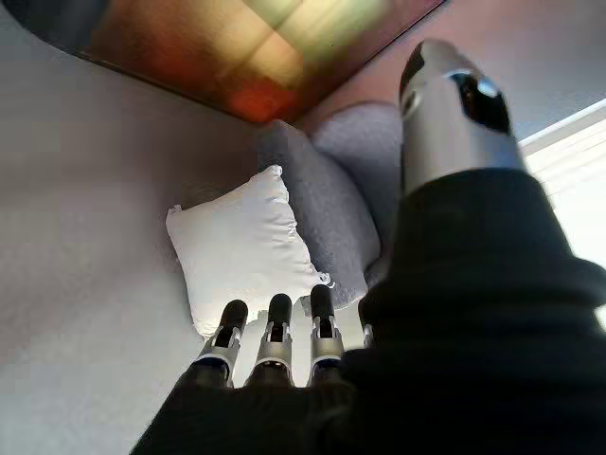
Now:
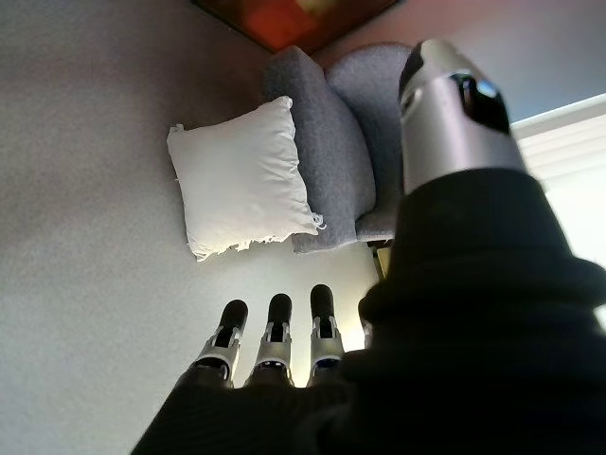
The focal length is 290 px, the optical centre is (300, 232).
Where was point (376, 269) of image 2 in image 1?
hidden
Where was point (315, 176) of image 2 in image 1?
[315, 235]
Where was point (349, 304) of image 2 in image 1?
hidden
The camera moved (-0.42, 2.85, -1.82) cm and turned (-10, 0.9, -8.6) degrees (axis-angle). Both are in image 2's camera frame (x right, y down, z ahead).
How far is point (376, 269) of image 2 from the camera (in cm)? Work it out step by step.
Same point in image 1: hidden, so can't triangulate
Estimated depth ≈ 184.2 cm
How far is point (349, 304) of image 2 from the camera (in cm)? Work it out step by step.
Same point in image 1: hidden, so can't triangulate
Estimated depth ≈ 145.1 cm
